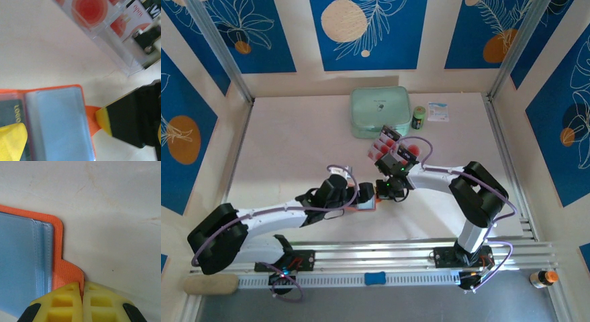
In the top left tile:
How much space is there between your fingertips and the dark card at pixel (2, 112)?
9.2 cm.
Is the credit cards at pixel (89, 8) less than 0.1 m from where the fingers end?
No.
